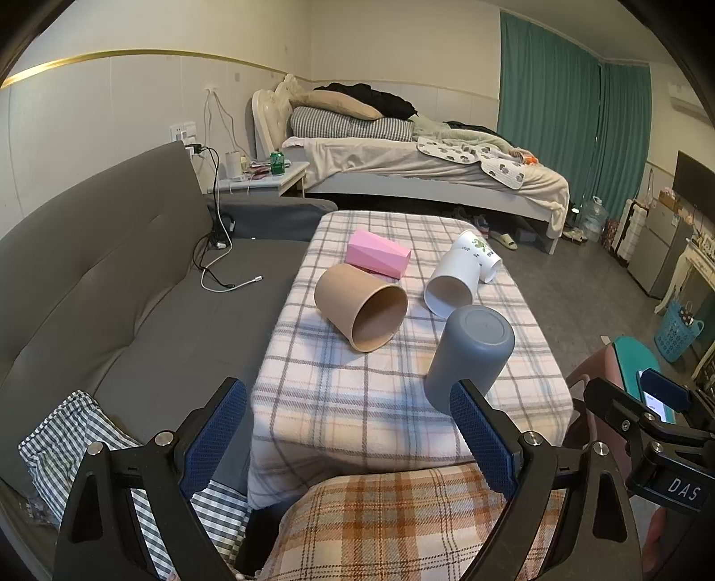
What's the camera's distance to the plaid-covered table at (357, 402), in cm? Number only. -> 27.5
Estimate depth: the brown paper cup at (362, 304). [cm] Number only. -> 28.0
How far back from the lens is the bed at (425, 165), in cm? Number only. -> 144.8
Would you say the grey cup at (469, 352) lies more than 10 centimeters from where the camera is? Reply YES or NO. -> YES
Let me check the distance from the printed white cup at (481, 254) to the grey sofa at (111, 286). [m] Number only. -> 0.865
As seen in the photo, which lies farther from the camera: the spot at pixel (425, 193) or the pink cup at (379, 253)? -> spot at pixel (425, 193)
